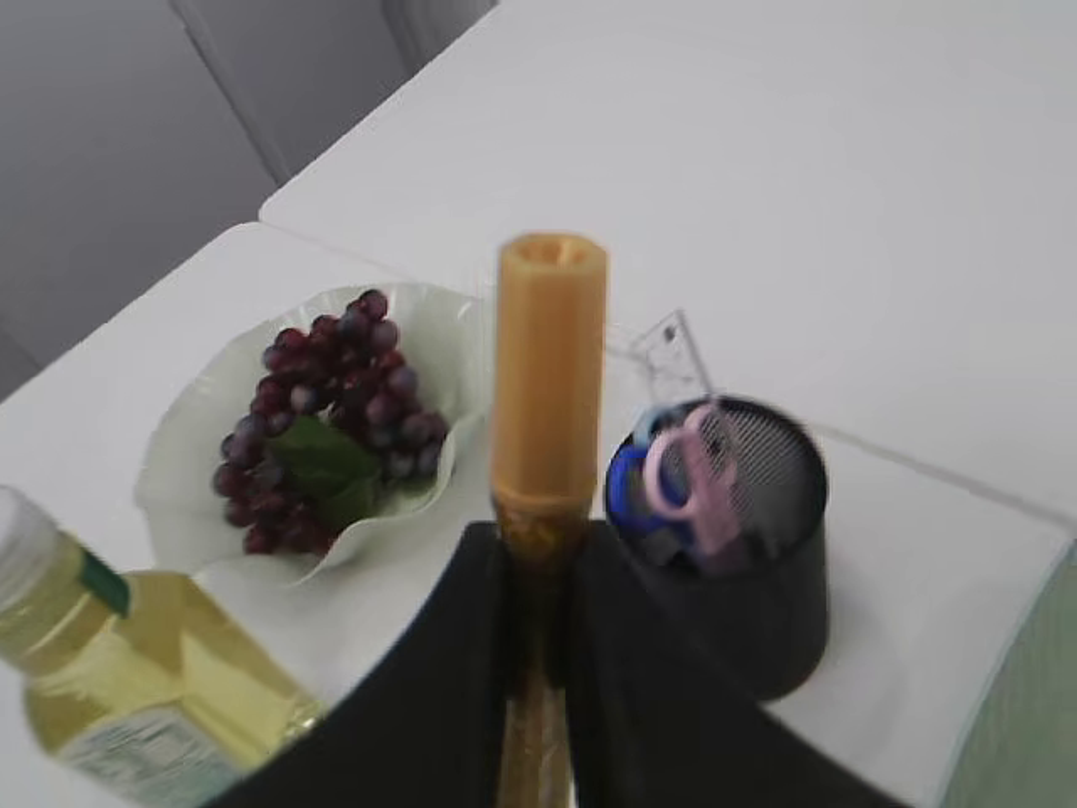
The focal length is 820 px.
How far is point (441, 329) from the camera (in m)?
0.517
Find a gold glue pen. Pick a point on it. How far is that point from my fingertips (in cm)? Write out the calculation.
Where the fingertips would meet: at (534, 546), depth ≈ 12.1 cm
Gold glue pen: at (551, 278), depth ≈ 8.8 cm
Forward = object depth - fingertip depth = 8.8 - 12.1 = -3.3 cm
Right of the fingertips ≈ 0.2 cm
Down from the fingertips ≈ -3.6 cm
Distance = sqrt(forward^2 + right^2 + down^2) = sqrt((-3.3)^2 + 0.2^2 + (-3.6)^2) = 4.9 cm
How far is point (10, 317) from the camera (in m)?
1.081
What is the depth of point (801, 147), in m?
0.608
